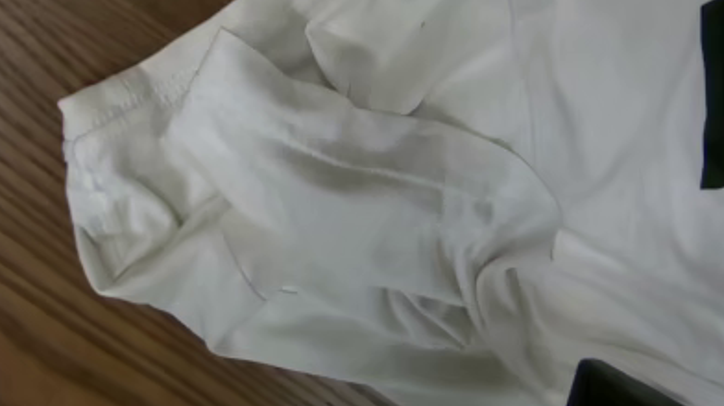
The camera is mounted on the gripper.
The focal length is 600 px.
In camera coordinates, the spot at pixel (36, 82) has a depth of 19.1 centimetres.
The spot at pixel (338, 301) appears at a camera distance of 26.4 centimetres.
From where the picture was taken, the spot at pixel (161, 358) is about 25.7 centimetres away.
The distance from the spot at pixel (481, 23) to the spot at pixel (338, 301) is 12.8 centimetres.
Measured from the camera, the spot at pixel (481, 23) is 22.0 centimetres away.
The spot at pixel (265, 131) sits 21.9 centimetres from the camera.
